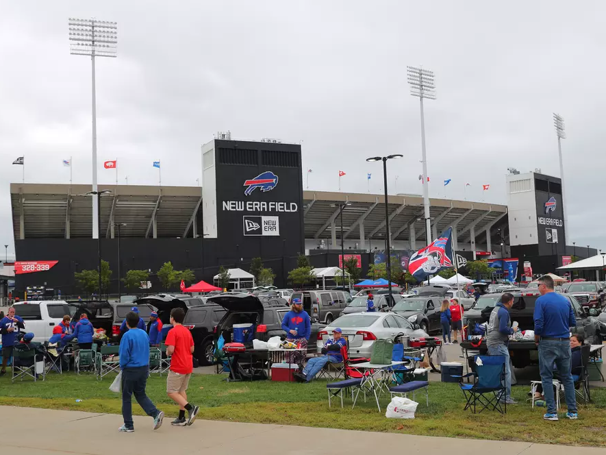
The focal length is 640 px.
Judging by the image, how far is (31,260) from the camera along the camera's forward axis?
6065 centimetres

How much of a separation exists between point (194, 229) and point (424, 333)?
207 ft

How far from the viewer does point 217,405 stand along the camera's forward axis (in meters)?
10.5

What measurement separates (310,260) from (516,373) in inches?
2338

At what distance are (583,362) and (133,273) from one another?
54.3 m

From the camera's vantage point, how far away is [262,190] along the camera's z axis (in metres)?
71.8

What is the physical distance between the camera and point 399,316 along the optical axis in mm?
16000

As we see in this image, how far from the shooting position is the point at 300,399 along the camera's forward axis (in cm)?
1074

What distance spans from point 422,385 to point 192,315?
908 cm

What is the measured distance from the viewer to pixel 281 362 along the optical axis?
13.2 meters

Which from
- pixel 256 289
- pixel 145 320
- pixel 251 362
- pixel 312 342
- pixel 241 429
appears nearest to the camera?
pixel 241 429

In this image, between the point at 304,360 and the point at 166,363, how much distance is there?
3.96m

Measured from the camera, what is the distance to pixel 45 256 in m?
61.2

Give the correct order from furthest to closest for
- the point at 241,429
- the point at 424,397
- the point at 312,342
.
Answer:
the point at 312,342, the point at 424,397, the point at 241,429

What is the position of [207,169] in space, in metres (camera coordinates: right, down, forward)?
(-10.81, -6.52, 71.50)

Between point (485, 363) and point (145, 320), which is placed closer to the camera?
point (485, 363)

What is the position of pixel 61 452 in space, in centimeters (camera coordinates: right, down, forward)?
(-286, 267, 749)

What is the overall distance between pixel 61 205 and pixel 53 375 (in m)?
56.7

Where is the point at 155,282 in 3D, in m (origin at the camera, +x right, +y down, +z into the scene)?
(-15.09, 5.62, 64.63)

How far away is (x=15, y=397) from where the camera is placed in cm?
1193

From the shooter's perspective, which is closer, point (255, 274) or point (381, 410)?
point (381, 410)

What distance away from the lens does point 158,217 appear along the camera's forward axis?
75.4 m

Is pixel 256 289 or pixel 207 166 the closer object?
pixel 256 289
